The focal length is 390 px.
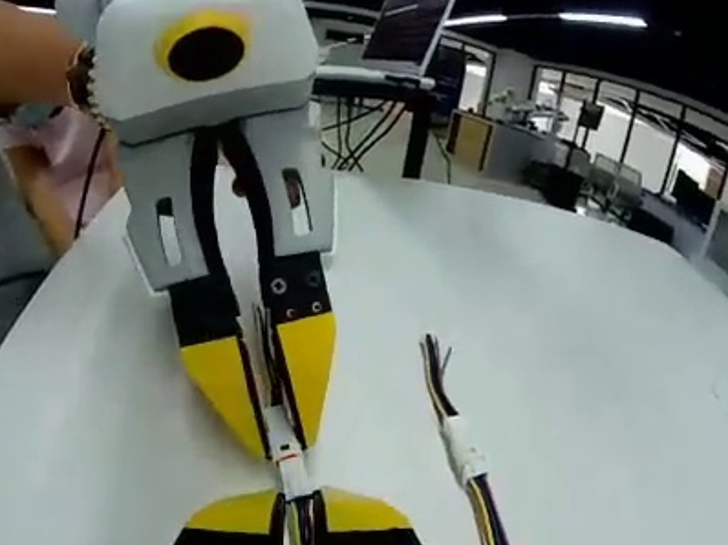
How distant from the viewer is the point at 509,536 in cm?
12.6

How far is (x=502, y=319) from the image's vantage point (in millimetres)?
275

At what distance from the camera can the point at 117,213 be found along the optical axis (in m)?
0.320

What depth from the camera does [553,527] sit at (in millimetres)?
131

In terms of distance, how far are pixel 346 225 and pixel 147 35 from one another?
29.1cm

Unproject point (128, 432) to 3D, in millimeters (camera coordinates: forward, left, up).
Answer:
(131, 98, -67)

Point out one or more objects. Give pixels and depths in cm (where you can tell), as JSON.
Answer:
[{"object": "connector", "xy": [286, 458], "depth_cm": 12.7}, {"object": "laptop", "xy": [414, 13], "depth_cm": 54.1}, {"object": "spare joined cable", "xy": [469, 465]}]

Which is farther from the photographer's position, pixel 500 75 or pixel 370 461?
pixel 500 75

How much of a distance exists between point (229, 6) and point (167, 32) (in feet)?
0.059

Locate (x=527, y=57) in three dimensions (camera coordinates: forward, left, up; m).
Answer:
(5.332, -2.868, 3.605)

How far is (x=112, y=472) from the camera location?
0.112m

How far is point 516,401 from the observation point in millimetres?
200

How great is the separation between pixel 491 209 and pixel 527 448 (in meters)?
0.415

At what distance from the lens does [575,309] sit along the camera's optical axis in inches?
12.54

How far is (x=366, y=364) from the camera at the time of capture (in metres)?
0.204

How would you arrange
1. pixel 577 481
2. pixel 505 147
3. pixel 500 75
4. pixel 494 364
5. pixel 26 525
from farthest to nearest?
pixel 500 75 → pixel 505 147 → pixel 494 364 → pixel 577 481 → pixel 26 525

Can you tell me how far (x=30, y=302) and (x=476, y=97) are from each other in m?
6.514

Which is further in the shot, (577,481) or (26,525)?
(577,481)
